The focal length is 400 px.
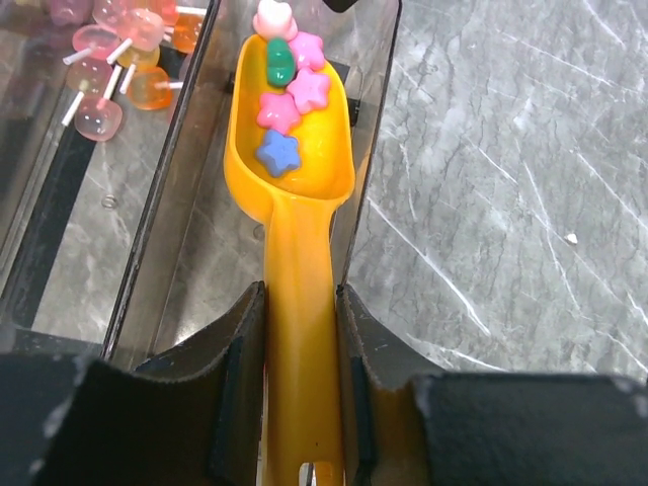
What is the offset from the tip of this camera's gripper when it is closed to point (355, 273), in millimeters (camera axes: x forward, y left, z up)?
(67, -24, 2)

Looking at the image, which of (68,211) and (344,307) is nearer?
(344,307)

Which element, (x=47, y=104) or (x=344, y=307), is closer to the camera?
(x=344, y=307)

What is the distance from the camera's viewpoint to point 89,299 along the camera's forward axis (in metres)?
0.19

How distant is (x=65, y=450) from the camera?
0.111ft

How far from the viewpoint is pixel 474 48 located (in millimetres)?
252

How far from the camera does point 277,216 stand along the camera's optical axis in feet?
0.48

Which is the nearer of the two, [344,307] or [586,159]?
[344,307]

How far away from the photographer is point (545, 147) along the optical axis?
24.9cm

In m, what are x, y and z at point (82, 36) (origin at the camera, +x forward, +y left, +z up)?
(0.209, 0.128, 0.111)

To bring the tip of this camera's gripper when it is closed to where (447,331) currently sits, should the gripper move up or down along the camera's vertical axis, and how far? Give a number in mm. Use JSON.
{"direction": "down", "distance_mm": 30}

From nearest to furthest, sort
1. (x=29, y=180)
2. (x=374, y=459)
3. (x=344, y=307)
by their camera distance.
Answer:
(x=374, y=459) < (x=344, y=307) < (x=29, y=180)

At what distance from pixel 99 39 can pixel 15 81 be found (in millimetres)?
47

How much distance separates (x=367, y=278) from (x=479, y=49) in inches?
6.60

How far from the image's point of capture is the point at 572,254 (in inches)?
9.43

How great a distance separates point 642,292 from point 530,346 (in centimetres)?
8.7

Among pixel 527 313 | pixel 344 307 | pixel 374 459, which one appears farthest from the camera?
pixel 527 313

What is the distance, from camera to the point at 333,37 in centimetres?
23.7

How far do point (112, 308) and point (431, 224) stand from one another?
0.17m

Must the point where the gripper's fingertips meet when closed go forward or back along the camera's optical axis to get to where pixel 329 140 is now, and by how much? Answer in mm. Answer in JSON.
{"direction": "forward", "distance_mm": 49}

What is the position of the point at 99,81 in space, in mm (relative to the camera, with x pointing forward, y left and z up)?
(209, 119, 87)

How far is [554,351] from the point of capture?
22.7 centimetres

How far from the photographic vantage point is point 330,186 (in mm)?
185

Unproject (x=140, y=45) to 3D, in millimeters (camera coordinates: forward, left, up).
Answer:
(207, 96, 106)

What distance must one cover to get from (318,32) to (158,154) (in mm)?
119

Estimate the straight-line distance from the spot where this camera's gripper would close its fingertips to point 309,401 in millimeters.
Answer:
43

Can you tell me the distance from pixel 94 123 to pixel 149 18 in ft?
0.20
